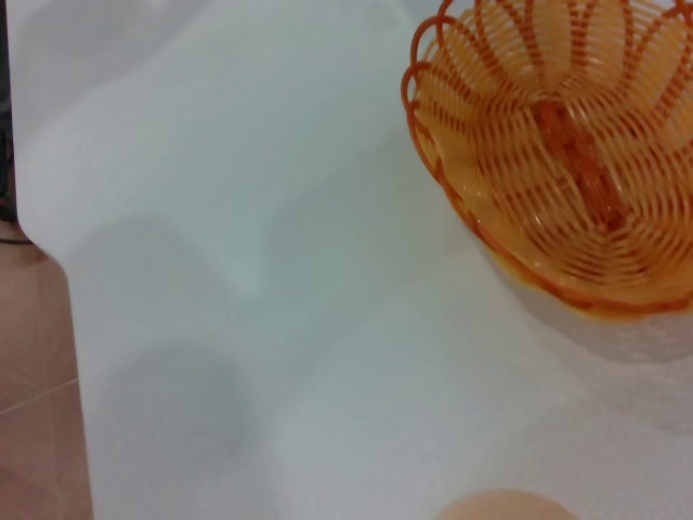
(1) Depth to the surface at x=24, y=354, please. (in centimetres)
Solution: 137.8 centimetres
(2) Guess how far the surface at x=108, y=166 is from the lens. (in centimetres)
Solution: 38.6 centimetres
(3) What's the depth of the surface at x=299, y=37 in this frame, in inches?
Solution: 16.5 inches
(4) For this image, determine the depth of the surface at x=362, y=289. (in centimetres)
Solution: 31.0 centimetres
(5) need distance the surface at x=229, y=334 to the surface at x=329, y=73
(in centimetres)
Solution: 17.7 centimetres
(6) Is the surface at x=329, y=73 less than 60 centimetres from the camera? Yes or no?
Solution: yes
